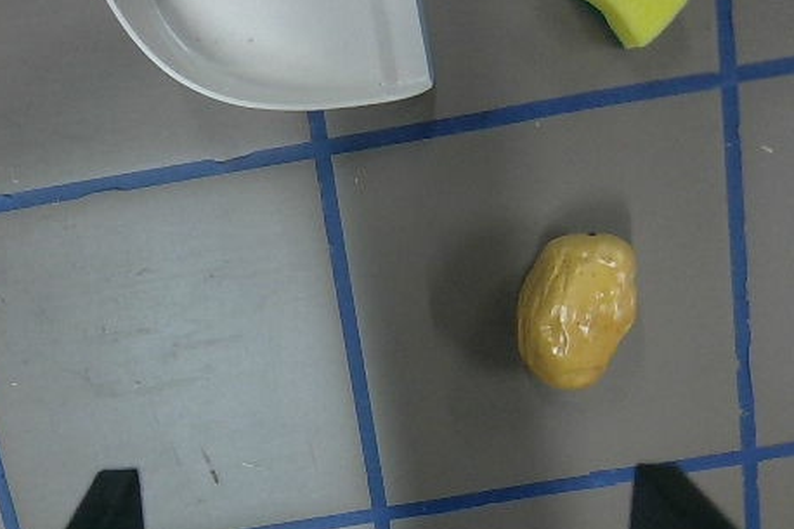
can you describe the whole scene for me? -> a shiny, lumpy yellow-brown thing that looks like a potato sits on a grey surface marked into a grid with blue lines. part of a white, curved dish or tray is at the top left, and a bright yellow-green object pokes in at the top right. two dark gripper tips show at the bottom edge.
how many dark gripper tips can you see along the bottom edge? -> two
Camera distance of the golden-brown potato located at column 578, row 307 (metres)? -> 0.442 meters
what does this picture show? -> it's a view from above of a grey surface with blue grid lines, with a potato-like object, part of a white container and a bit of something yellow-green on it.
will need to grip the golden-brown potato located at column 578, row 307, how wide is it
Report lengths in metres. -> 0.065 meters
